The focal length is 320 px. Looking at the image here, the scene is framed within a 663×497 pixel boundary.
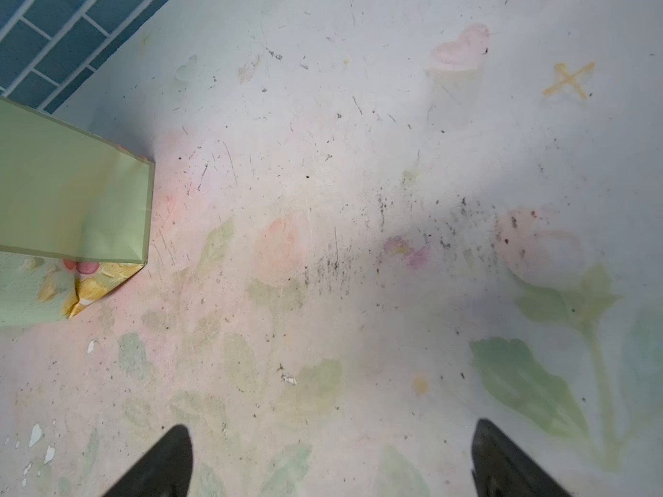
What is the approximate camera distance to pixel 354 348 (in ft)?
0.63

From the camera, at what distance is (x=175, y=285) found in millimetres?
277

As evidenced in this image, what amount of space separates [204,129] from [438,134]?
227mm

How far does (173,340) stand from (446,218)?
0.737 feet

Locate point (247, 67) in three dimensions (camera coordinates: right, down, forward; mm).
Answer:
(-80, -164, 314)

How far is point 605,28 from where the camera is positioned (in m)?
0.18

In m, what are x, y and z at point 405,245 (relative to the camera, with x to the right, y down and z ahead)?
(0.045, -0.001, 0.195)

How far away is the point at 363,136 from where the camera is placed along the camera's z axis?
230 mm

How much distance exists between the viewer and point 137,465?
0.248 ft

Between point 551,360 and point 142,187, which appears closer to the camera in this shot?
point 551,360

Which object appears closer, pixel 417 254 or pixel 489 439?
pixel 489 439

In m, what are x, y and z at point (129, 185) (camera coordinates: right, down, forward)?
(-0.195, -0.056, 0.310)

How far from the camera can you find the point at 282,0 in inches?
12.53

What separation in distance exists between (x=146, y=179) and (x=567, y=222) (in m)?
0.35

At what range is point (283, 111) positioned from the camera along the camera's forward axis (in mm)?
274

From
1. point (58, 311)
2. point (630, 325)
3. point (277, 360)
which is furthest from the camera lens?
point (58, 311)

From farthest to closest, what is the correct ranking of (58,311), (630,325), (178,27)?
1. (178,27)
2. (58,311)
3. (630,325)

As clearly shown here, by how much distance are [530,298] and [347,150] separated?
5.63 inches

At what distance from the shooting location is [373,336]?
0.620ft

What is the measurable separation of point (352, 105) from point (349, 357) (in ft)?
0.55

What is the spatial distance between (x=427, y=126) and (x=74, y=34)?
1.770ft

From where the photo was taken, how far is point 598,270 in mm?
152

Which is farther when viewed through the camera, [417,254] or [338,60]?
[338,60]
